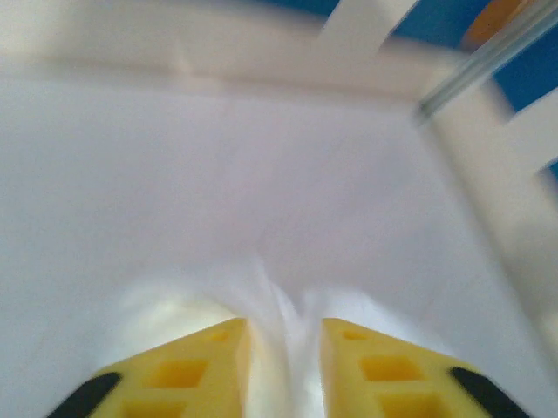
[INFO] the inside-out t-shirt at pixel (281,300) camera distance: 40 cm
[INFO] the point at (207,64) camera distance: 46 cm
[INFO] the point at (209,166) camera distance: 44 cm
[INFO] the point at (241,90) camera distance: 52 cm
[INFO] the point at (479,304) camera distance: 57 cm
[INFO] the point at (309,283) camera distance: 43 cm
